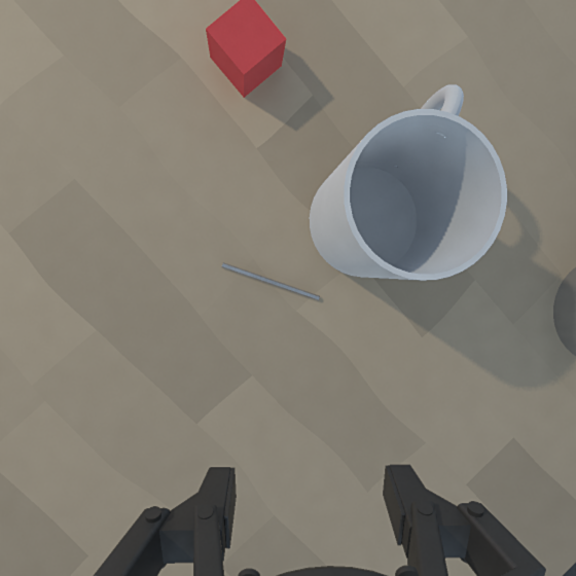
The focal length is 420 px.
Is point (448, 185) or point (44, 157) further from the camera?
point (44, 157)

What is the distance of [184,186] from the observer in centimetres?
31.2

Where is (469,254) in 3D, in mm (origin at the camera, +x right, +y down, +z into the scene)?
(97, -18, 226)

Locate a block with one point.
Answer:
(246, 45)

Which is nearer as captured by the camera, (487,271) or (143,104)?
(143,104)

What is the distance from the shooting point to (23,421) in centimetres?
30.6

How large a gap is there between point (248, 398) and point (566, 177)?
31.2 cm

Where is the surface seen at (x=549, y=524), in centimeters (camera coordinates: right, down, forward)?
(22.0, 19.9, 35.4)

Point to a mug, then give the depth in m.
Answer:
(412, 196), 0.323 m

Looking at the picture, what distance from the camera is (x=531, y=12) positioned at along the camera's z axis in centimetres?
33.4

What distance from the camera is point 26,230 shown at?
301mm

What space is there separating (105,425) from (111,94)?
0.796ft

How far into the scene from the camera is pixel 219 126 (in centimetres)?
31.2

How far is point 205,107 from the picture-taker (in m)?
0.311

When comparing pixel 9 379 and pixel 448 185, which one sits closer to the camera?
pixel 448 185

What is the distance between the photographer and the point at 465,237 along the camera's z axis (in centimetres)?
24.6

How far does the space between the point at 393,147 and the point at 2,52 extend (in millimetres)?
280

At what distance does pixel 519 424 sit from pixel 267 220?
26.5 centimetres

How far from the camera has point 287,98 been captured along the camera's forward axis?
1.039 feet
